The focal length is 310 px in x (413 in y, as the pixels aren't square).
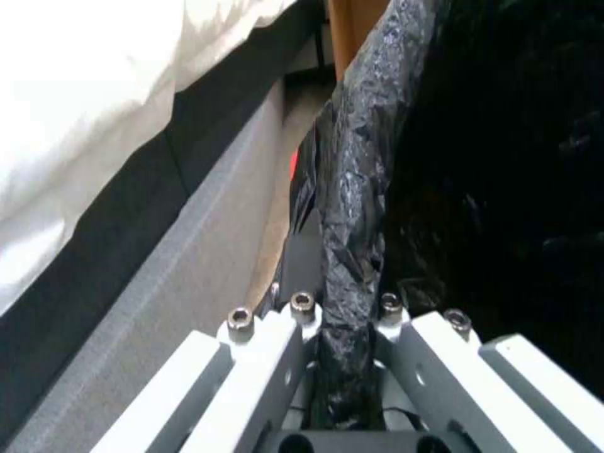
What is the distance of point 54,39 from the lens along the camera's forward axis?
0.712 ft

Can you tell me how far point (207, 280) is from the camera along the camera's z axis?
443mm

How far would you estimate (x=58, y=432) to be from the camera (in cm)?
26.5

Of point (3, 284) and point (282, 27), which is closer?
point (3, 284)

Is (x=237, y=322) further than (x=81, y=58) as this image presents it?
No

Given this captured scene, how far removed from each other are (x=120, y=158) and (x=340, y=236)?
29.7 cm

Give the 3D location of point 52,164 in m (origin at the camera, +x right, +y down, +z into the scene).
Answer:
(-0.188, -0.036, 0.226)

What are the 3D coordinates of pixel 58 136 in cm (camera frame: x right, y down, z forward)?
(-18.3, -5.2, 22.5)

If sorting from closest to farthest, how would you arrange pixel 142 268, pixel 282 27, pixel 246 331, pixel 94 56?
1. pixel 246 331
2. pixel 94 56
3. pixel 142 268
4. pixel 282 27

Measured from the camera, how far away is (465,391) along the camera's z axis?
6.7 centimetres

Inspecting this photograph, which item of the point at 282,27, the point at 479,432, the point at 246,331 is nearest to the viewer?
the point at 479,432

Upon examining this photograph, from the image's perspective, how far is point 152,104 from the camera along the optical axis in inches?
12.73

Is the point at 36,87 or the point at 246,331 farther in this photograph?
the point at 36,87

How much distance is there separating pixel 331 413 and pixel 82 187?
0.278 metres

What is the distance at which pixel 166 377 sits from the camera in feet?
0.242

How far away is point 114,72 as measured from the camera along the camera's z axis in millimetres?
265

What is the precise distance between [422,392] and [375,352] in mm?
18

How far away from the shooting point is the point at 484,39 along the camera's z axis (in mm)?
147

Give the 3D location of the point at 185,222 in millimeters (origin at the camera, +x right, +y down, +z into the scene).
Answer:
(-164, -7, 423)

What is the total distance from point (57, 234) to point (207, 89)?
0.291 metres

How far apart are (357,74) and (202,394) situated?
9.4 centimetres

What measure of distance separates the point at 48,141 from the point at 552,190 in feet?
1.107

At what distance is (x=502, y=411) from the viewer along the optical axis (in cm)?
6.2
